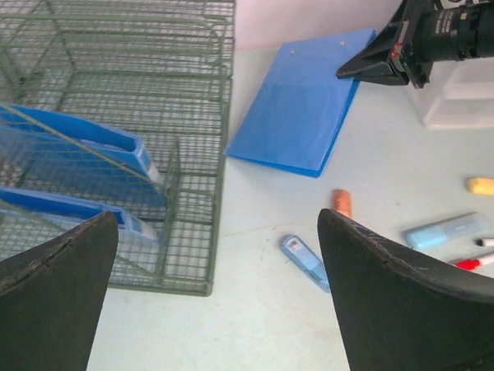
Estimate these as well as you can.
From the camera, how far is the blue folder seen at (287, 132)?
Answer: 48.2 cm
from the fingertips, is the red marker seen at (484, 261) under 28 cm away
Answer: nope
Should the jaws be shifted right to match up with the blue folder seen at (287, 132)?
Answer: yep
